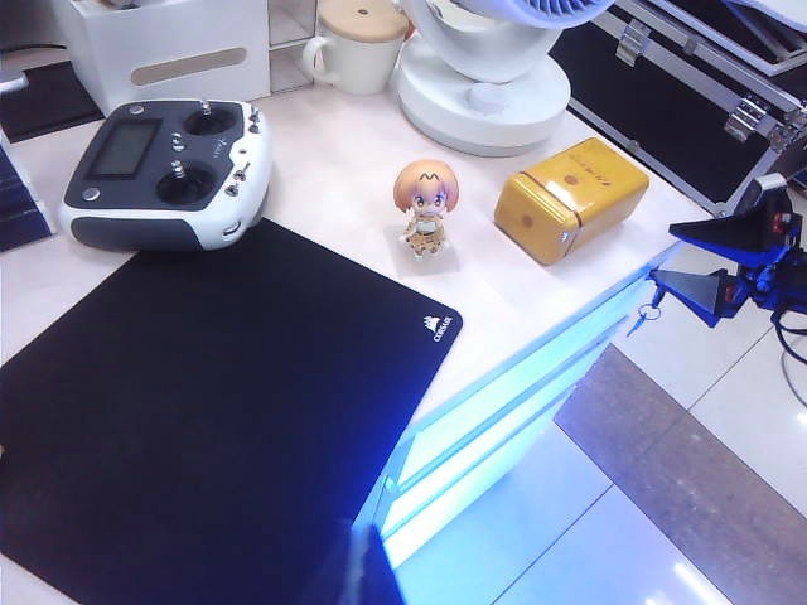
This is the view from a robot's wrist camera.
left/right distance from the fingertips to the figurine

1.6 cm to the right

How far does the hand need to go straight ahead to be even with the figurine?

39.3 cm

